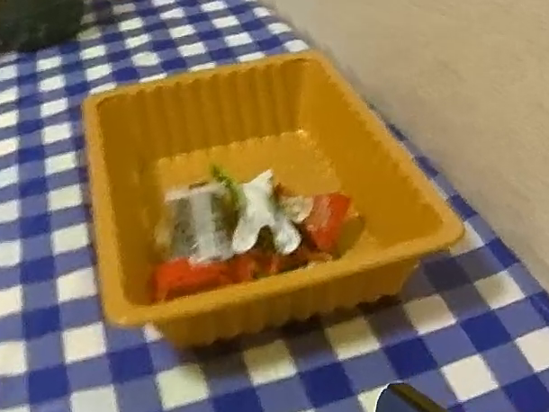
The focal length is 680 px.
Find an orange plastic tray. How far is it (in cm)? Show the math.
Location: (404, 165)
Edges: (92, 232), (415, 162)
Apparent span = sqrt((415 - 92)**2 + (232 - 162)**2) = 330 px
Physical span ~ 21.7 cm
Depth = focal length * physical span / apparent span = 680 * 21.7 / 330 = 44.7 cm
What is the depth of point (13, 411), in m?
0.402
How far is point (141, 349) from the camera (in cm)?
42.9
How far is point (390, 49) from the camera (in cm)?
55.3
